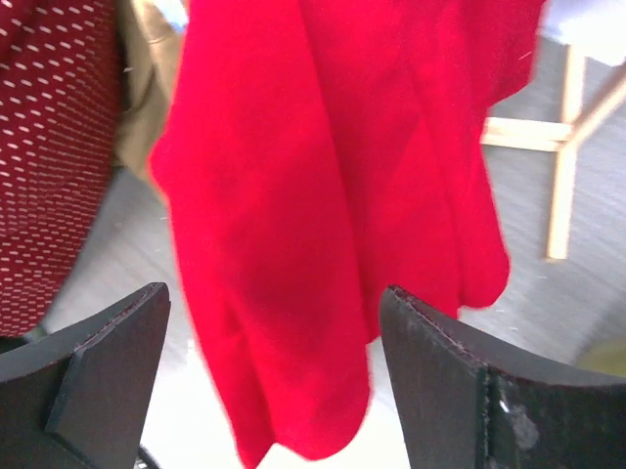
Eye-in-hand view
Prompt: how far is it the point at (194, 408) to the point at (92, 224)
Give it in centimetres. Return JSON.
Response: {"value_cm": 29.3}

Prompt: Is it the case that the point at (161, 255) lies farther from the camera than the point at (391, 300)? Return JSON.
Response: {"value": true}

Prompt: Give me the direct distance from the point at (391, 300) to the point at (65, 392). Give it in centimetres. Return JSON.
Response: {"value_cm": 9.3}

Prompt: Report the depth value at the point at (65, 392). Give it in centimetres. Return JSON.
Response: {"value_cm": 7.4}

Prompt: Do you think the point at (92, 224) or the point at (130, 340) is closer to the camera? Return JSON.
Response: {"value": "point at (130, 340)"}

